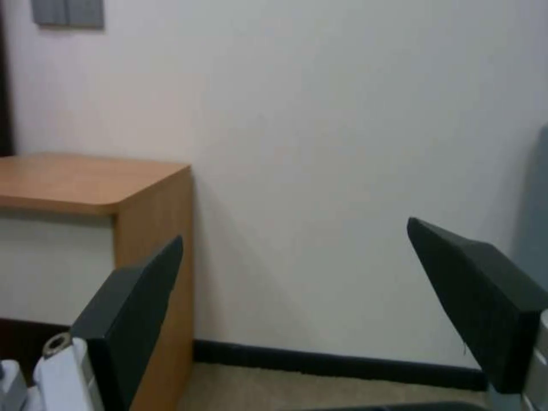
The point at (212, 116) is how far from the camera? Close to 27.3 inches.
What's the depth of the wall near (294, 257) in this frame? Depth: 29.5 inches.
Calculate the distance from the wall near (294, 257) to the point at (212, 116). About 13.7 inches.
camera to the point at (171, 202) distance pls 23.7 inches or so.
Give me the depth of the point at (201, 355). The depth is 32.4 inches.
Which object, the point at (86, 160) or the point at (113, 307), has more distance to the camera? It would be the point at (86, 160).
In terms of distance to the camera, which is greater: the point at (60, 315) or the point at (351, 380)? The point at (351, 380).
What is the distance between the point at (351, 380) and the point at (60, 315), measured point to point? Best guess: 28.0 inches.
